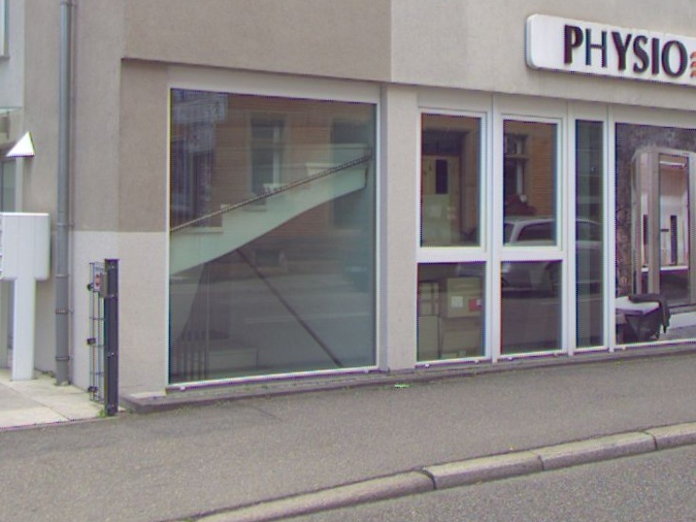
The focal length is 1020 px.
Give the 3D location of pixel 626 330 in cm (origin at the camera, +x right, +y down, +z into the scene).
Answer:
(297, 71, 1130)

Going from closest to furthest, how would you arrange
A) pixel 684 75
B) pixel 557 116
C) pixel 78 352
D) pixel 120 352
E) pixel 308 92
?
pixel 120 352 → pixel 78 352 → pixel 308 92 → pixel 557 116 → pixel 684 75

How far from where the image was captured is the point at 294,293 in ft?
34.2

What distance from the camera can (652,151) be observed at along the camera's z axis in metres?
11.6

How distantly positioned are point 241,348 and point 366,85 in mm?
3399

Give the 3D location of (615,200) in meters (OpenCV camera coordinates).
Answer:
(2.88, -0.64, 11.28)

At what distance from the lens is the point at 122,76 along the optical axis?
7.71 metres

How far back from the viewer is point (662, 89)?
11335 mm

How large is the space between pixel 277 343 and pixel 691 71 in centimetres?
536

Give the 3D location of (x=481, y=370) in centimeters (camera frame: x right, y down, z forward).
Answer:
(114, 91, 904)

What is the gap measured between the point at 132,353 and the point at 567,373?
375cm

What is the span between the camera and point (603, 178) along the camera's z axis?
11060mm

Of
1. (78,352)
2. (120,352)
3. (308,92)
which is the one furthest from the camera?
(308,92)

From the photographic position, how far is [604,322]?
1116cm

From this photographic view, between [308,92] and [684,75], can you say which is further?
[684,75]

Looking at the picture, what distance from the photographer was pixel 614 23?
10.7 m

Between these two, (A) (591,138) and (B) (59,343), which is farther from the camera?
(A) (591,138)

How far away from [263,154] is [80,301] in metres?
2.33

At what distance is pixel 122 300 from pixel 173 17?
2.17m

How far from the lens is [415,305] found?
9.76 metres

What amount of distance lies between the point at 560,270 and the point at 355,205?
8.03 ft

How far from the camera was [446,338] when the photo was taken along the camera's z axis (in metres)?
10.0

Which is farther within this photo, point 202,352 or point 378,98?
point 202,352
